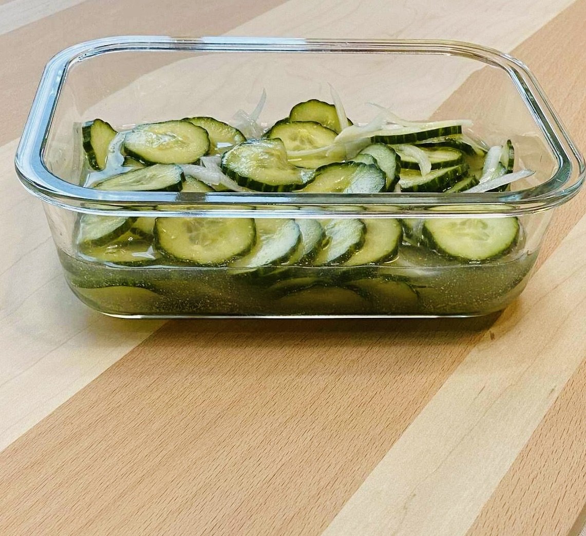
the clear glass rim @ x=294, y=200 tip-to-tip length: 20.5 centimeters
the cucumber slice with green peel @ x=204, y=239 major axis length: 3.7 centimeters
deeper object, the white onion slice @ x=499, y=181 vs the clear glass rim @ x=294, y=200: the white onion slice
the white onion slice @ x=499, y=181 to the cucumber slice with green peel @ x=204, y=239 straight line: 12.8 centimeters
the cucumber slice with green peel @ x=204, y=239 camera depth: 38.2 centimeters
